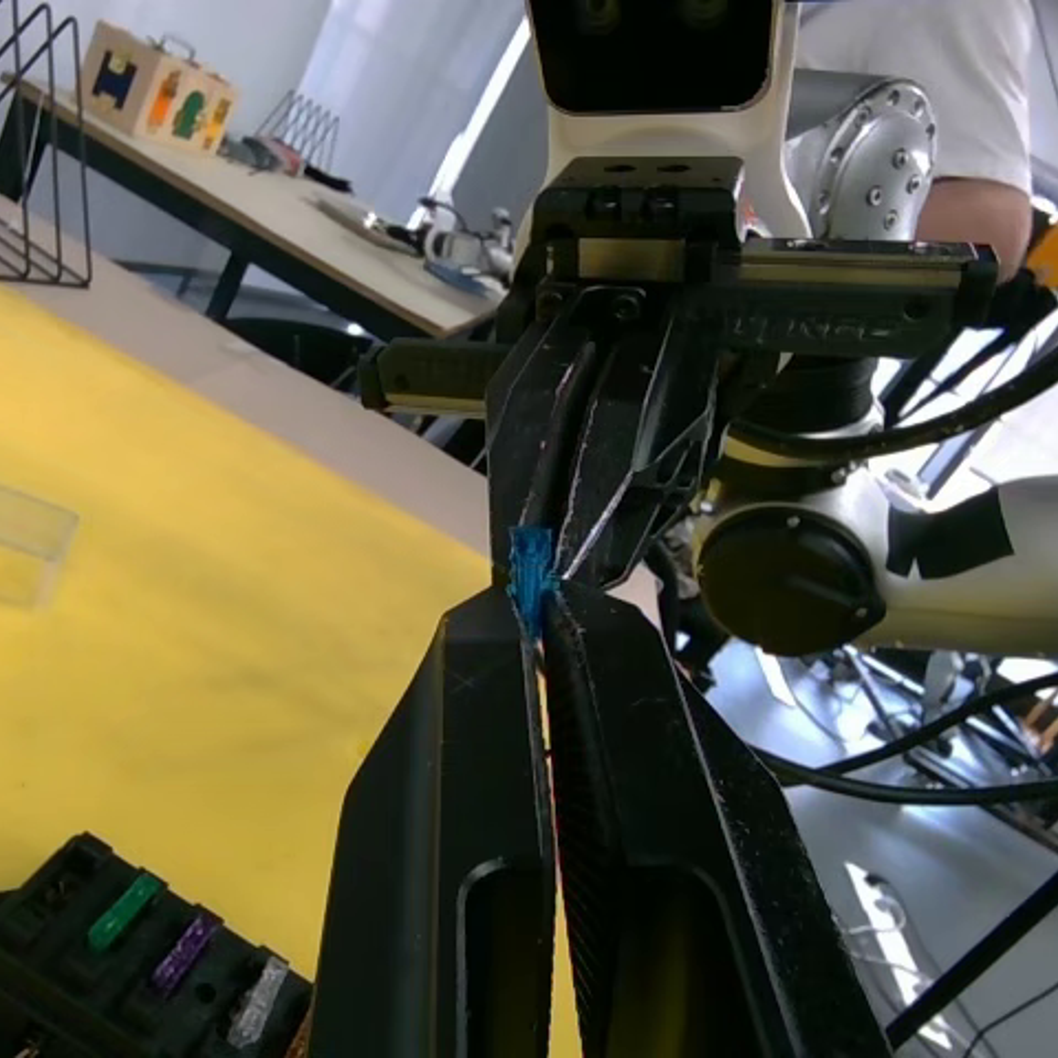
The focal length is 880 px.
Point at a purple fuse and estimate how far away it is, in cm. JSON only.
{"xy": [192, 942], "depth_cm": 18.3}
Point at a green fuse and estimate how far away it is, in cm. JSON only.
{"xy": [139, 893], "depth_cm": 18.7}
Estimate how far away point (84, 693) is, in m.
0.277
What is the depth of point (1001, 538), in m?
0.307
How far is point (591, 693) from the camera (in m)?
0.073
